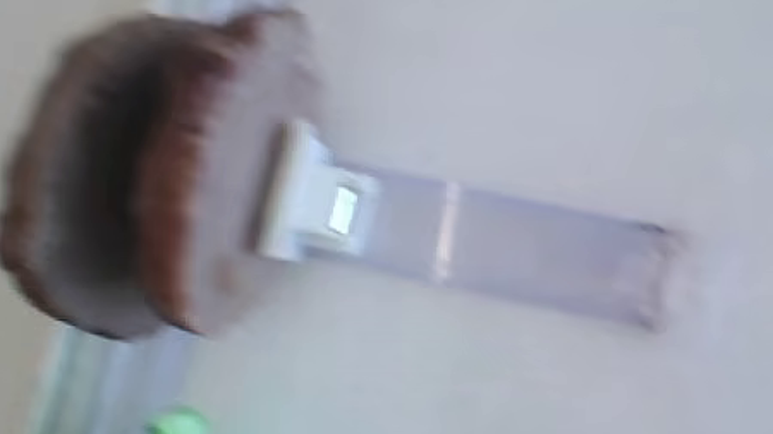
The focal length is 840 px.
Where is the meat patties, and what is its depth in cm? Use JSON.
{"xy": [139, 199], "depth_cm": 19.0}
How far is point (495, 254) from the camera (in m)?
0.273
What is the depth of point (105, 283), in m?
0.219
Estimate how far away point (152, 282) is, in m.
0.198
